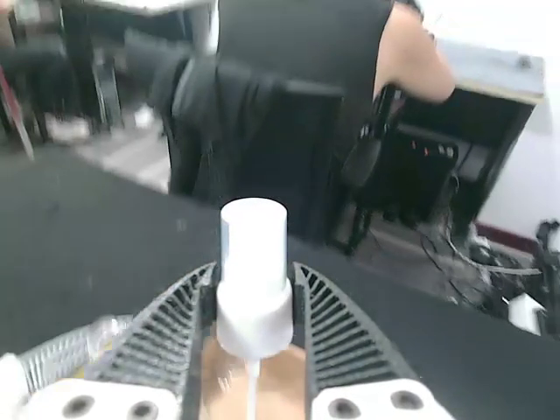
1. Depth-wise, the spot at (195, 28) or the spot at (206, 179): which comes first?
The spot at (206, 179)
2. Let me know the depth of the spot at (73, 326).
451 mm
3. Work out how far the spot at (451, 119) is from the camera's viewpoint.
1328 mm
